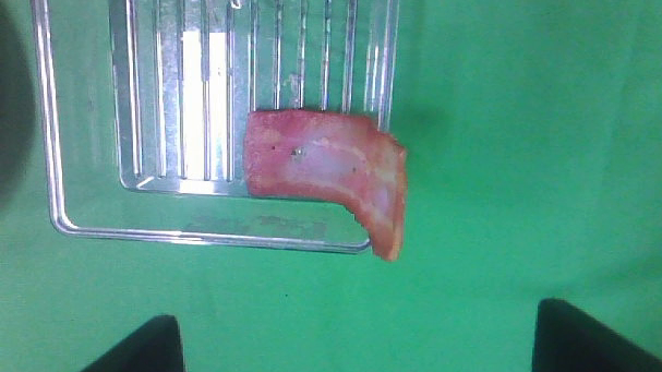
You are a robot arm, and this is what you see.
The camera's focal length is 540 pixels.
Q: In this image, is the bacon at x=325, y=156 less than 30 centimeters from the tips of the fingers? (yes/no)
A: yes
